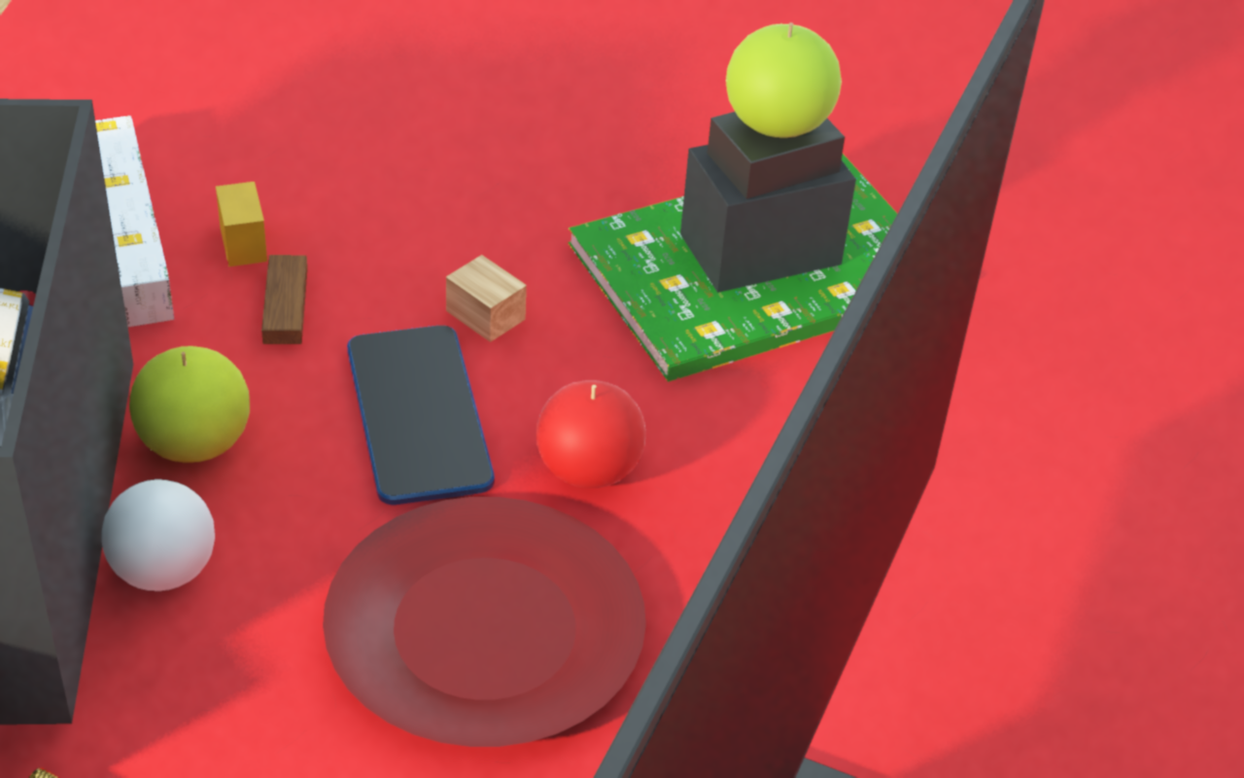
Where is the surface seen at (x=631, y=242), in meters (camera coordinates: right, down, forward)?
(0.007, -0.107, 1.468)

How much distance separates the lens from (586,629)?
3.991 ft

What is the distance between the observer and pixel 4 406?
1.241 meters

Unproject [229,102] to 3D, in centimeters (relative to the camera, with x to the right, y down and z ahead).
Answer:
(-30.9, -22.6, 158.7)

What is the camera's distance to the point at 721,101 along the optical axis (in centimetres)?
162.4

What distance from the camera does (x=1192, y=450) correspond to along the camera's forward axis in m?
1.365

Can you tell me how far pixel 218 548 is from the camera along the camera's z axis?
4.120 feet

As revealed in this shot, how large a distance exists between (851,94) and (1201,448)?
1.453 feet

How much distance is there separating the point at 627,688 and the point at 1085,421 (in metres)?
0.396

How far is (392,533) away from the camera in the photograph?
1253 millimetres

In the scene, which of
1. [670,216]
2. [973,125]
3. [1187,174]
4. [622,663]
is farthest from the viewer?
[1187,174]

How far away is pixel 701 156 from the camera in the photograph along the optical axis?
4.643 ft

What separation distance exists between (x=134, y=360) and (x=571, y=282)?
1.025 feet

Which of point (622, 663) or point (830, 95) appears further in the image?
point (830, 95)

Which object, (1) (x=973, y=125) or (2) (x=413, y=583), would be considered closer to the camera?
(1) (x=973, y=125)

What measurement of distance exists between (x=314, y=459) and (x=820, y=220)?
0.394 m

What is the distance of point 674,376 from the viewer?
54.54 inches
